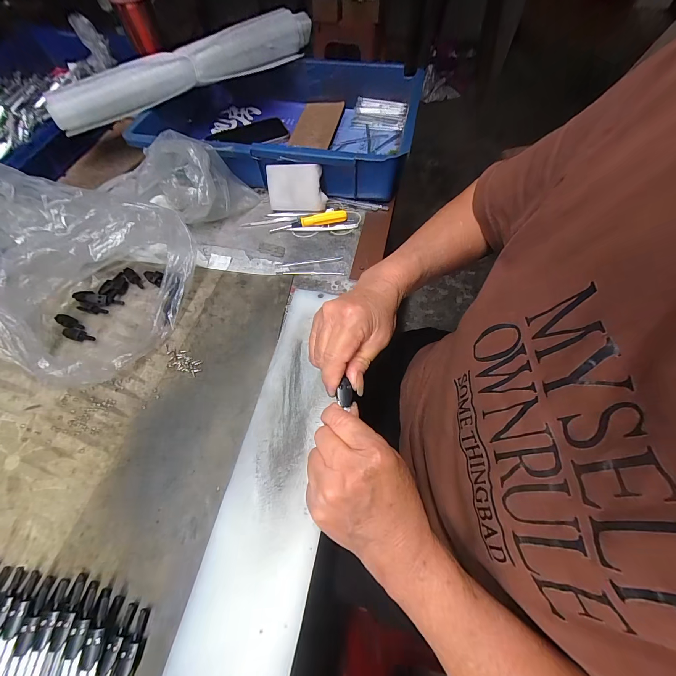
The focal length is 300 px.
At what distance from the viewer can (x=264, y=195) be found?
1.599 feet

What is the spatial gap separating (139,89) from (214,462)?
1.782 ft

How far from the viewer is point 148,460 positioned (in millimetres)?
302

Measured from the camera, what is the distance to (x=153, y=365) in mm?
353

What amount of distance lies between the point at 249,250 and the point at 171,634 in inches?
16.16

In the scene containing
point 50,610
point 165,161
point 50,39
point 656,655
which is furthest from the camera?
point 50,39

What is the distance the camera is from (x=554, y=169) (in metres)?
0.22

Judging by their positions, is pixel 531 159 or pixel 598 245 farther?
pixel 531 159

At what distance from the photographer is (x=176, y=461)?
301mm

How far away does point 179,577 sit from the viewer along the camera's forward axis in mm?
257

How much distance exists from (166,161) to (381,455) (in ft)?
1.51

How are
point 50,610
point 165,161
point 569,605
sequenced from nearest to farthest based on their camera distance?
point 569,605
point 50,610
point 165,161

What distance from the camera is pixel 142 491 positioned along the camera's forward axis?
0.29m

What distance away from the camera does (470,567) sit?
0.24 meters

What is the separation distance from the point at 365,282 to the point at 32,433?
379 mm

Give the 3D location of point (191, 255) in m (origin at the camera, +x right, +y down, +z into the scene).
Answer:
(-0.185, -0.104, 0.379)

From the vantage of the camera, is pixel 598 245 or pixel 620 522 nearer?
pixel 620 522

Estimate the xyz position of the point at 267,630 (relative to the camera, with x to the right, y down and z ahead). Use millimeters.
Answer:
(-54, 226, 233)

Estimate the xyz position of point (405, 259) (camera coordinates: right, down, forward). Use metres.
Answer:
(0.066, -0.076, 0.294)

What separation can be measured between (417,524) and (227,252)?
0.40 meters

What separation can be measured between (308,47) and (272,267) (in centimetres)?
43.1

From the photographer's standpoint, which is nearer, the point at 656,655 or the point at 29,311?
the point at 656,655

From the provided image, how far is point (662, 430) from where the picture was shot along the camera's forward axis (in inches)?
4.95
